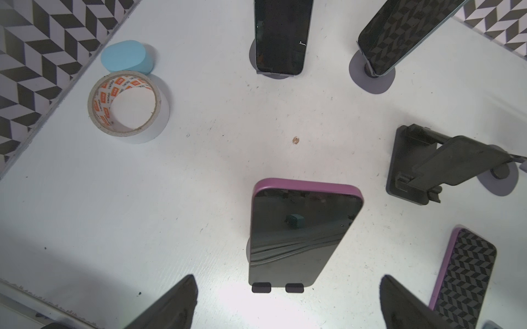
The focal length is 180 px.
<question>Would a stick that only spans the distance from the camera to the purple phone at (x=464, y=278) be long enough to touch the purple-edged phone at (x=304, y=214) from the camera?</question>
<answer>Yes.</answer>
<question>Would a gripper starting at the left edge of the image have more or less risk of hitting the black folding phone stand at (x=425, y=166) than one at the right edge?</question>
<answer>Less.</answer>
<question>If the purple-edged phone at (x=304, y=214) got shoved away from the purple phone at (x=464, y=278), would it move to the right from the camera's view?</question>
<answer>No.</answer>
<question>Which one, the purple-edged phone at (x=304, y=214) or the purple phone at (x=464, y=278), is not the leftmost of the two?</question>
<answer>The purple phone.</answer>
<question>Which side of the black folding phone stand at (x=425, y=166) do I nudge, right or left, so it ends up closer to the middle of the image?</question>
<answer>Right.</answer>
